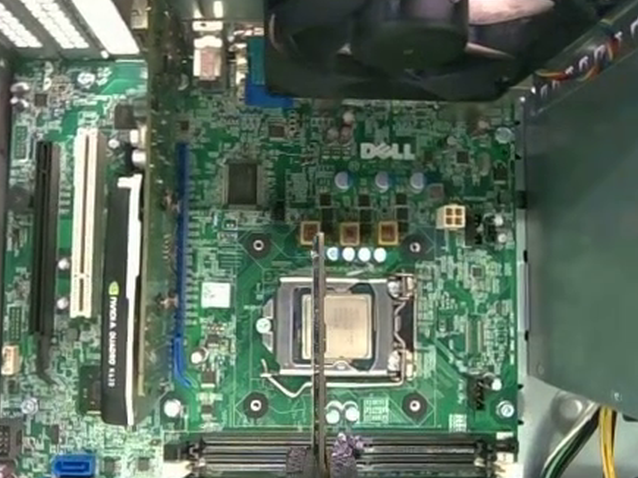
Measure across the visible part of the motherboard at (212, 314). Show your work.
Actual size: about 24.1 cm
Endpoints: (5, 314), (515, 314)
Size in the image = 515 - 5 = 510 px
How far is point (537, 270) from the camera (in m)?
0.278
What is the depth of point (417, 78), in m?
0.223
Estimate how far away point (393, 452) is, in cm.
27.0
